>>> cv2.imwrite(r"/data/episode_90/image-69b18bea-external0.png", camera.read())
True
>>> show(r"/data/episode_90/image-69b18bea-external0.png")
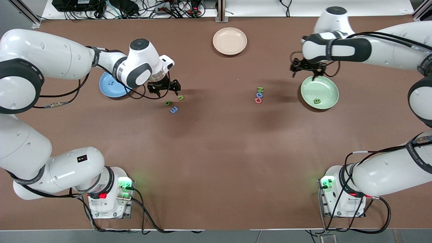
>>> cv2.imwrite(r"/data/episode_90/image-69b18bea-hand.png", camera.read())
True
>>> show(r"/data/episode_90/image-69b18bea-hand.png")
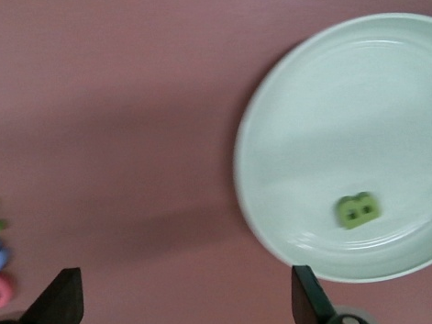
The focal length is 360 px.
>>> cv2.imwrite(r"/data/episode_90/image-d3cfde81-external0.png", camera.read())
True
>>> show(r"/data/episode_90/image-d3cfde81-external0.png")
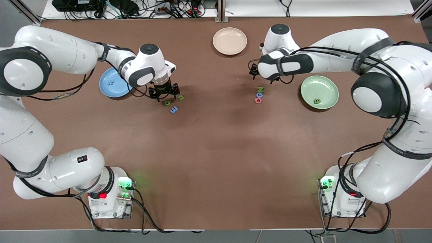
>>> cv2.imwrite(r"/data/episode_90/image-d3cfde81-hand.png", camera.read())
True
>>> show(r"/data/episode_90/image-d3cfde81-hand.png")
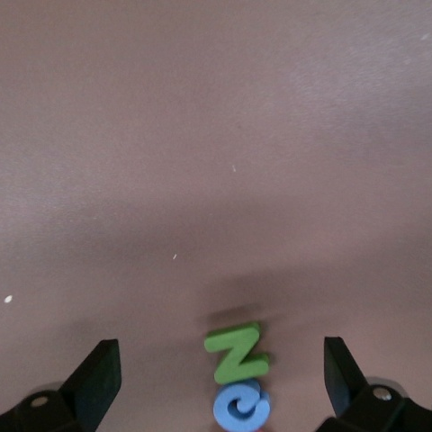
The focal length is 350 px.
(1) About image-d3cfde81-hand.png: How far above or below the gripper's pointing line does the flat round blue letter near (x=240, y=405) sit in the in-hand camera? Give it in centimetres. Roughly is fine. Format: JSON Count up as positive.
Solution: {"up_cm": -5}
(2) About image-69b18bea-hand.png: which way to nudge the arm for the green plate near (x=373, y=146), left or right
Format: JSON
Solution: {"estimate": "right"}
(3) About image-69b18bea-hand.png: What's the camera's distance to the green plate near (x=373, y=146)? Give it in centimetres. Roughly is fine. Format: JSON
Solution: {"estimate_cm": 27}
